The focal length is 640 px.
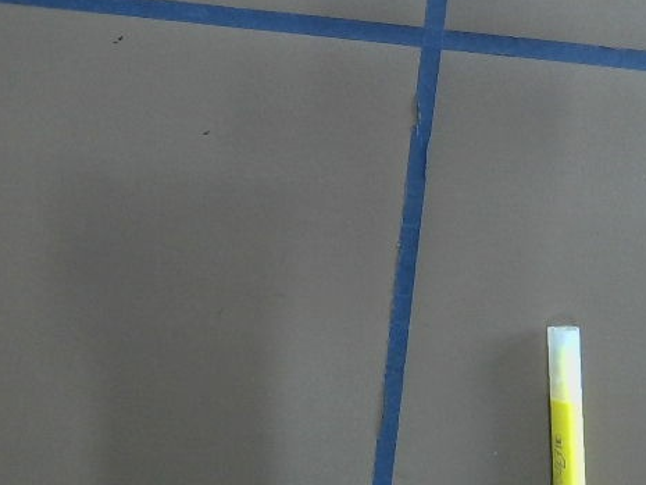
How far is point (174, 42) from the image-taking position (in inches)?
12.93

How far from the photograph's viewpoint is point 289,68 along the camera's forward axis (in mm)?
327

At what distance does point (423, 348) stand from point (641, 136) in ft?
0.511

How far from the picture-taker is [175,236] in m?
0.334

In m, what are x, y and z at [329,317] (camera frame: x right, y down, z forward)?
(0.004, 0.039, 0.334)

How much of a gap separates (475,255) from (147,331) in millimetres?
174

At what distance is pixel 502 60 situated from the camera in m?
0.322

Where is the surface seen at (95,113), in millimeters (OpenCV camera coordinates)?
(-117, -67, 332)

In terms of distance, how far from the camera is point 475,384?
33.3 cm

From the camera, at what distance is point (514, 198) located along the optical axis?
32.6 cm

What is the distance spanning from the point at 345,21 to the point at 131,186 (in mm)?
139

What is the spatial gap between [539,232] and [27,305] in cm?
26.7

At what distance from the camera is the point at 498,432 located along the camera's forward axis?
33.4cm

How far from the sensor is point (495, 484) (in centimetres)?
33.5

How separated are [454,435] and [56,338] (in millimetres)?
212

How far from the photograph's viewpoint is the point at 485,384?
0.332 meters

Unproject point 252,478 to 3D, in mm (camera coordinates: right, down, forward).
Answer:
(-37, 122, 340)

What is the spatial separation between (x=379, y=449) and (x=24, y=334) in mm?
194
